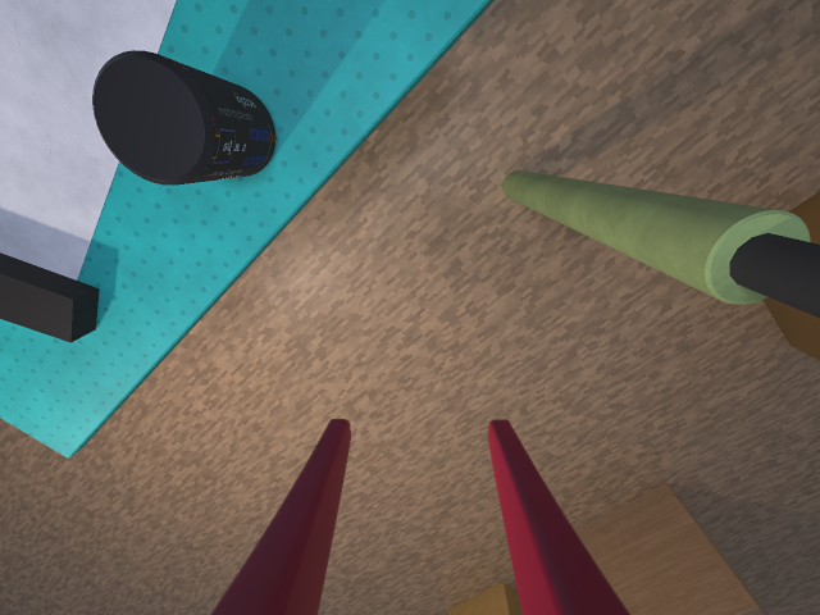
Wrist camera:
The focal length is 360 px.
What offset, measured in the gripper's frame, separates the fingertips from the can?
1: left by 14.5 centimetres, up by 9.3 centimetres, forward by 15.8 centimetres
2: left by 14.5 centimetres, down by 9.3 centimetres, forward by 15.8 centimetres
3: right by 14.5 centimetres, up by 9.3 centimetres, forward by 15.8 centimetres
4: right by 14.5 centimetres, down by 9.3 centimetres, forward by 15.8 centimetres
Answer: 1
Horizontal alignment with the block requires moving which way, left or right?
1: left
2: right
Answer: 1
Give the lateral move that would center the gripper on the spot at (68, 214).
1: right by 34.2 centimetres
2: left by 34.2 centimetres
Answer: 2
